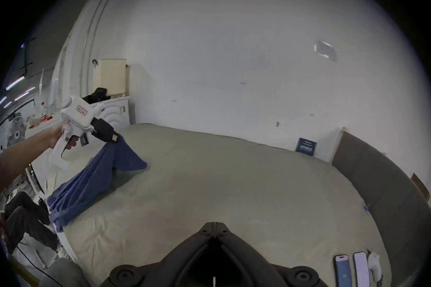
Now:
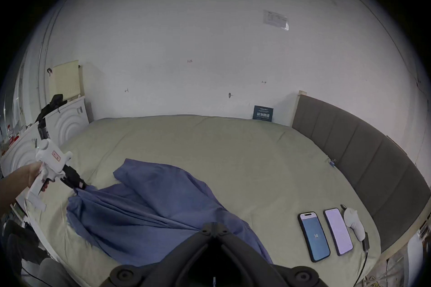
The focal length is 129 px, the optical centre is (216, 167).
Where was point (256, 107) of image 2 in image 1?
[301, 139]
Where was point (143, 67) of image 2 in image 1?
[194, 81]
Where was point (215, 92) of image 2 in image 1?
[264, 119]
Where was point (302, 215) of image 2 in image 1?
[337, 257]
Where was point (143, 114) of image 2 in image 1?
[188, 128]
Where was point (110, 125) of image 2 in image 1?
[153, 131]
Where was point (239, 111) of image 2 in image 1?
[283, 142]
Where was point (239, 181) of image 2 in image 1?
[290, 220]
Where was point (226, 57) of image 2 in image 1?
[277, 85]
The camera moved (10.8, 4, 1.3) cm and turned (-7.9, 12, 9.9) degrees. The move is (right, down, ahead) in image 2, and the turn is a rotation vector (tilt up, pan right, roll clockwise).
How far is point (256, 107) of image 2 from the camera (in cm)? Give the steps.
Same point in image 1: (301, 139)
Lens distortion: too large to triangulate
Estimated depth ≈ 98.7 cm
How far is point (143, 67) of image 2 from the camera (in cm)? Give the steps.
Same point in image 1: (194, 81)
Lens distortion: too large to triangulate
Estimated depth ≈ 76.7 cm
